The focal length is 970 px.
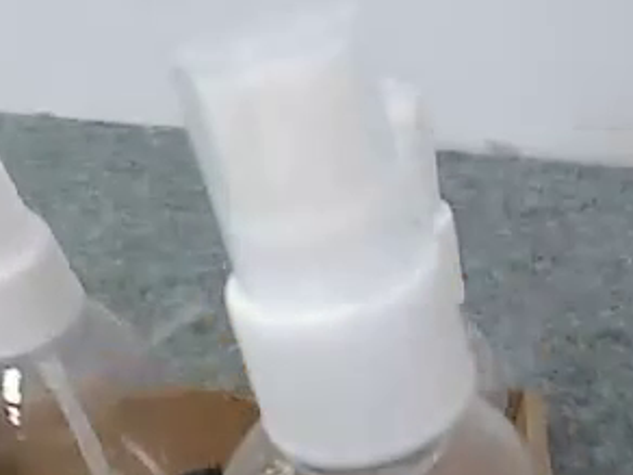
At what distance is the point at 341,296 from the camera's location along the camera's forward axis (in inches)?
3.73

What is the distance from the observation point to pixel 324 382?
9.9 cm

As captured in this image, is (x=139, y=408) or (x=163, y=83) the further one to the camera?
(x=163, y=83)

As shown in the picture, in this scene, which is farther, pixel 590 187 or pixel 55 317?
pixel 590 187

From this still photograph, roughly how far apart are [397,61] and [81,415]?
24.7 cm

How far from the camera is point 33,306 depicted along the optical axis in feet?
0.598

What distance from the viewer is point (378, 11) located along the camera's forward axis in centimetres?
39.5

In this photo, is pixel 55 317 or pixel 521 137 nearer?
pixel 55 317

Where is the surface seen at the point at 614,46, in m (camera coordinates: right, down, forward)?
(0.117, -0.075, 0.382)

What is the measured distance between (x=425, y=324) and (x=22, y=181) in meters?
0.347

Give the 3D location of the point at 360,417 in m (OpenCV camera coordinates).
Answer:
(0.005, 0.019, 0.100)

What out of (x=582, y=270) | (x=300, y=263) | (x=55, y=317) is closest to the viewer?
(x=300, y=263)

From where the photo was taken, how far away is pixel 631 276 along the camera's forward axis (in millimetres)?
357

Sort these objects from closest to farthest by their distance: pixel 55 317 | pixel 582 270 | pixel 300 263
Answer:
pixel 300 263
pixel 55 317
pixel 582 270

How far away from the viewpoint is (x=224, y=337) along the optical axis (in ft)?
1.118

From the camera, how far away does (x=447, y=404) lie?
10.5cm

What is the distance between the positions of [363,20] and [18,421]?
0.247 meters

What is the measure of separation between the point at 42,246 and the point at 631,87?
0.919 ft

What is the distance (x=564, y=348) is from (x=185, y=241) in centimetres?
15.0

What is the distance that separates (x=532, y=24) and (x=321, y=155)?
314mm

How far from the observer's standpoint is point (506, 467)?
4.46 inches

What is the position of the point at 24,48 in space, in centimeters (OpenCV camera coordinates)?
(-12.3, -7.9, 44.0)

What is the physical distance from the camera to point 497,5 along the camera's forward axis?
38.2cm
